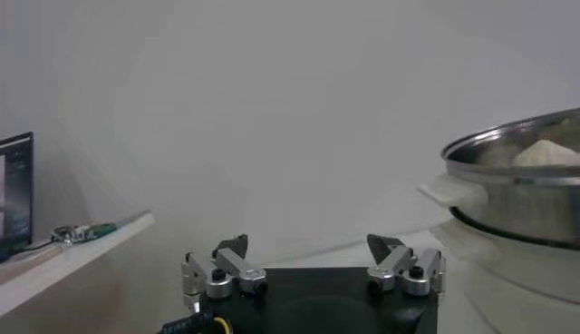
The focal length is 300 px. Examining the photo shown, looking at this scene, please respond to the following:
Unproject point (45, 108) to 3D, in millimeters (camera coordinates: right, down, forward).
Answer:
(-592, -147, 706)

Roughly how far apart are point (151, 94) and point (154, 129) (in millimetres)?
78

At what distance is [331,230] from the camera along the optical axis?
701mm

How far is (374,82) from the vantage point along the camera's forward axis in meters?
0.63

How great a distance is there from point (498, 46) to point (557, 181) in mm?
493

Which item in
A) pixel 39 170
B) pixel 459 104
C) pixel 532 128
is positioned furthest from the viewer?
pixel 39 170

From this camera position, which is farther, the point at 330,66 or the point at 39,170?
the point at 39,170

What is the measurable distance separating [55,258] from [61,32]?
0.54 metres

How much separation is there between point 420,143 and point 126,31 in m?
0.70

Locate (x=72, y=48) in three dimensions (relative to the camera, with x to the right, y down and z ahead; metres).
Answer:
(-0.505, -0.277, 0.674)

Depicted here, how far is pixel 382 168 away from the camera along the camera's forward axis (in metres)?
0.67

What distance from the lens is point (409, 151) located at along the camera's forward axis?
654mm

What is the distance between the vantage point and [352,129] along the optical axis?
655 millimetres

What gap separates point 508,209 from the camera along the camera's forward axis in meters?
0.28

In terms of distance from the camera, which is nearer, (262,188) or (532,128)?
(532,128)

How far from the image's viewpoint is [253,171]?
690mm

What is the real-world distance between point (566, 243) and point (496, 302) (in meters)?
0.12

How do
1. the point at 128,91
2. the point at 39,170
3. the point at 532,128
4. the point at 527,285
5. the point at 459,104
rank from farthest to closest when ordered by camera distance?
the point at 39,170, the point at 128,91, the point at 459,104, the point at 532,128, the point at 527,285

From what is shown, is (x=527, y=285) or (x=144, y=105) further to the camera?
(x=144, y=105)

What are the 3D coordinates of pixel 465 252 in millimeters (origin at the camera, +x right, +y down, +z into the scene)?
(184, 88, 315)

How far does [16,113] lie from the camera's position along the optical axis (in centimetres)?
71.5

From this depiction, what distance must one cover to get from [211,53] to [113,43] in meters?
0.23

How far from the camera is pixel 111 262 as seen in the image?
0.76 m
